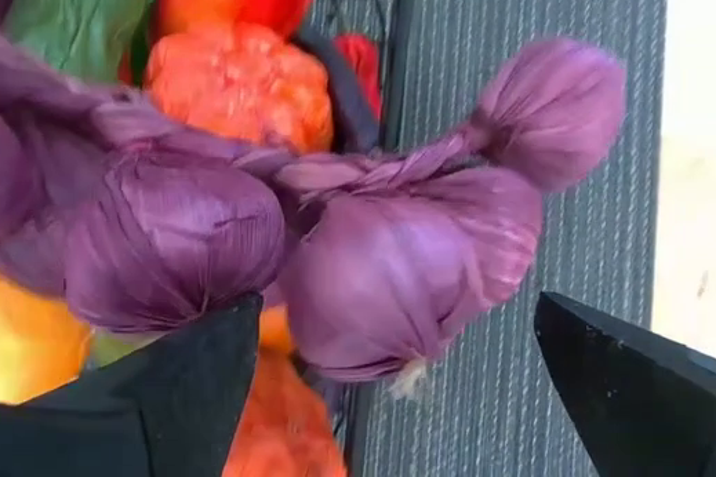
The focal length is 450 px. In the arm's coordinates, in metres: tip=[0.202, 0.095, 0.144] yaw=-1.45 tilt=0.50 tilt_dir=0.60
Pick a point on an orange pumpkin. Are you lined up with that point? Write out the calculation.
Orange pumpkin: at (235, 83)
Where the gripper would land: (404, 307)
Gap right in the picture ≈ -0.066 m
Gap up in the picture ≈ 0.076 m
Picture right, in the arm's axes = (cos(yaw), sin(yaw)) = (cos(-1.45), sin(-1.45)) = (0.121, -0.993)
Picture up, in the arm's axes = (-sin(yaw), cos(yaw)) = (0.993, 0.121)
Move = gap right * picture right + gap up * picture up = -0.066 * (0.121, -0.993) + 0.076 * (0.993, 0.121) = (0.067, 0.075) m
New position = tip + move = (0.202, 0.095) + (0.067, 0.075) = (0.269, 0.170) m
Length of the move = sqrt(0.067^2 + 0.075^2) = 0.101 m
Lined up (within 0.02 m)? 0.101 >= 0.02, so no
